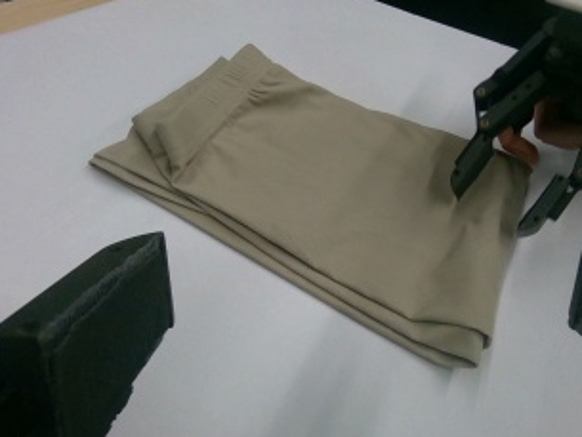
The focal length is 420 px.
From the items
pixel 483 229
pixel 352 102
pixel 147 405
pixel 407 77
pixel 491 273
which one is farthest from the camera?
pixel 407 77

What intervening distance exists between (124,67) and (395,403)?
331 millimetres

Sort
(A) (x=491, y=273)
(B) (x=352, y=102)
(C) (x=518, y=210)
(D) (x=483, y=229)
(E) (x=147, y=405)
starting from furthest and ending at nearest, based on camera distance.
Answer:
1. (B) (x=352, y=102)
2. (C) (x=518, y=210)
3. (D) (x=483, y=229)
4. (A) (x=491, y=273)
5. (E) (x=147, y=405)

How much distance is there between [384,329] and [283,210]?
0.306 feet

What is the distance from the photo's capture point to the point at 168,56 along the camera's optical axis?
1.259ft

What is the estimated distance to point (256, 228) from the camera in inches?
9.52

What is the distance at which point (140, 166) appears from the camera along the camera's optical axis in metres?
0.27

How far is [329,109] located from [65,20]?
26.7 cm

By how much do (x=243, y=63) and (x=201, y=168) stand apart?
0.10m

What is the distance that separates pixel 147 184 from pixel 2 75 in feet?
0.55

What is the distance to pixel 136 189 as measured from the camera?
0.27 meters

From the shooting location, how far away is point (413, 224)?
0.849 ft

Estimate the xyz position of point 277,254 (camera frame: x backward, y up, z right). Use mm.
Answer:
(-237, -21, -7)

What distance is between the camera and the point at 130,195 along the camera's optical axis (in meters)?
0.26

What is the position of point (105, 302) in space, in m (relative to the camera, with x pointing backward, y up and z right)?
(-0.069, -0.013, -0.029)

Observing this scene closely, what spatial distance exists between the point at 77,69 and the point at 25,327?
13.75 inches

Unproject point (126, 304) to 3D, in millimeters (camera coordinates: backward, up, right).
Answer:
(-75, -15, -28)

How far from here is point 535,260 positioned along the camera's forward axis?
263 mm

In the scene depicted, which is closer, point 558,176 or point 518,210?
point 558,176

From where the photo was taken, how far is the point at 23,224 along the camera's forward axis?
0.24 meters

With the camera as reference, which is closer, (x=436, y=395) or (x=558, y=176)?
(x=436, y=395)

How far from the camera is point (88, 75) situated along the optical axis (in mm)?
347
